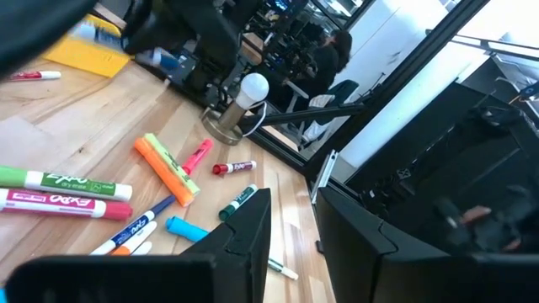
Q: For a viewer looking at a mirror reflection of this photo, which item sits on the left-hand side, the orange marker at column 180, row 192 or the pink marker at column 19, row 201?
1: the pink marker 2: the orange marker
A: 2
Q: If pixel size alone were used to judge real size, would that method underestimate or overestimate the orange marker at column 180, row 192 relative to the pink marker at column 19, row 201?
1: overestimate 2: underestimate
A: 2
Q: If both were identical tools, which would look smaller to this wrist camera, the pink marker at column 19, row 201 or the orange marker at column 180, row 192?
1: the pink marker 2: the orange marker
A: 2
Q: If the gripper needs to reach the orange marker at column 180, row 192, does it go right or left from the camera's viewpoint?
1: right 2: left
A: 2
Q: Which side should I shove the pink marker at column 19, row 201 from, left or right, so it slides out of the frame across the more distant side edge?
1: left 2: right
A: 1
